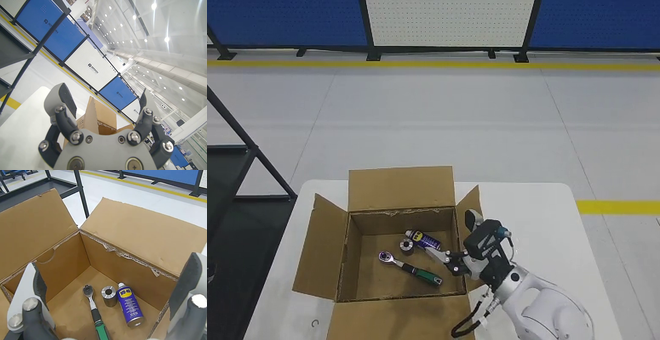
Compute the depth of the blue spray can at pixel (131, 306) in camera coordinates. Use inches. A rough figure will do.

14 inches from the camera.

How much distance separates the camera from the ratchet wrench at pixel (93, 311) in inches? A rough figure will do.

The depth is 15 inches.

Say how far point (9, 228) is from the ratchet wrench at pixel (93, 311). Use inches. A rough figure will do.

Best guess: 11 inches.

Checking: how far is the short metal socket at pixel (108, 296) from my camera right now in inches? A rough figure will do.

About 15 inches.

Looking from the camera, how much further away is point (82, 308) than point (26, 206) in inches? A rough figure will do.

Just about 3 inches.

Please report the distance between the lens and point (160, 280). Use inches. A rough figure will do.

I'd say 12 inches.

Given 20 inches, is point (187, 231) nearer the camera than that?

yes

